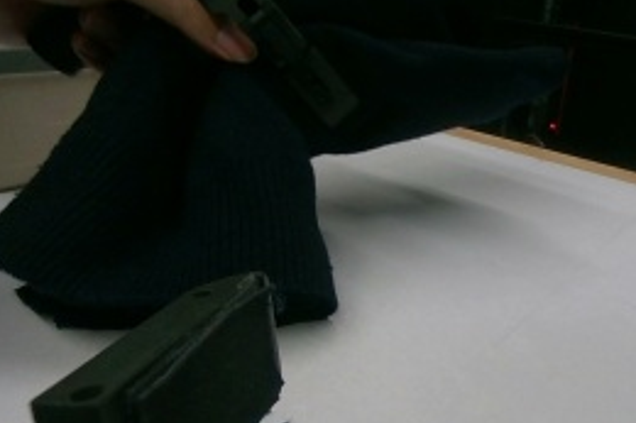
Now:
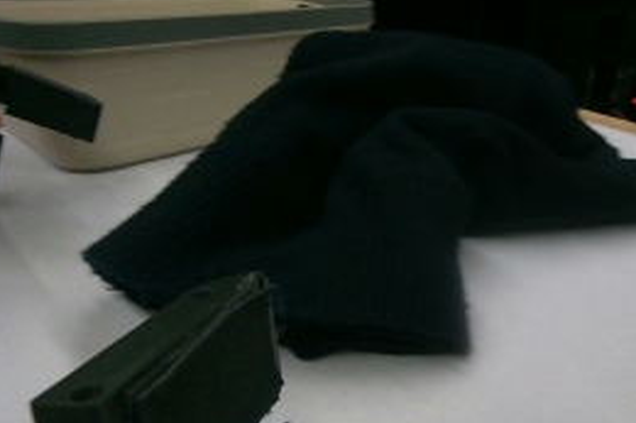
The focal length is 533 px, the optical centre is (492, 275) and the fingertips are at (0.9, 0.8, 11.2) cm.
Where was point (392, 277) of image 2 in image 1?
[263, 254]
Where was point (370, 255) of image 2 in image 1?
[244, 238]
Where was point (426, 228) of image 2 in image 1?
[286, 201]
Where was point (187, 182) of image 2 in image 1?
[59, 172]
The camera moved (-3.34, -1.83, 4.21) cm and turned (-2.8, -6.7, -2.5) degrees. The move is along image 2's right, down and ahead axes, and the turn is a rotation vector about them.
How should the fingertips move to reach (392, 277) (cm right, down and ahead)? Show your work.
Match in image 1: (263, 254)
Lens distortion: small
Corrected for the turn = (263, 254) rotated by (2.8, 6.7, 2.5) degrees = (335, 221)
Disparity in x = 335 − 392 = -57 px
Pixels from centre = 335 − 492 = -157 px
Depth = (focal length × move right − pixels from centre × move ahead) ÷ disparity = (533 × (-3.34) − (-157) × 4.21) ÷ (-57) = (-1780.22 − (-660.97)) ÷ (-57) = -1119.25 ÷ (-57) = 19.6 cm
Right of the camera = (x − centre x) × depth ÷ focal length = (392 − 492) × 19.6 ÷ 533 = -3.7 cm
Down from the camera = (y − centre y) × depth ÷ focal length = (277 − 275) × 19.6 ÷ 533 = 0.1 cm
From the fingertips = (right, down, depth) − fingertips = (-3.7, 0.1, 19.6) − (0.9, 0.8, 11.2) = (-4.6, -0.7, 8.4) cm
Would closing now pinch that exact spot? no
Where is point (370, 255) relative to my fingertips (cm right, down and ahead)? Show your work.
Match in image 1: (244, 238)
Lens distortion: small
Corrected for the turn = (244, 238) rotated by (2.8, 6.7, 2.5) degrees = (318, 205)
Disparity in x = 318 − 370 = -52 px
Pixels from centre = 318 − 492 = -174 px
Depth = (focal length × move right − pixels from centre × move ahead) ÷ disparity = (533 × (-3.34) − (-174) × 4.21) ÷ (-52) = (-1780.22 − (-732.54)) ÷ (-52) = -1047.68 ÷ (-52) = 20.1 cm
Right of the camera = (x − centre x) × depth ÷ focal length = (370 − 492) × 20.1 ÷ 533 = -4.6 cm
Down from the camera = (y − centre y) × depth ÷ focal length = (255 − 275) × 20.1 ÷ 533 = -0.8 cm
From the fingertips = (right, down, depth) − fingertips = (-4.6, -0.8, 20.1) − (0.9, 0.8, 11.2) = (-5.5, -1.6, 8.9) cm
Would closing now pinch that exact spot? no
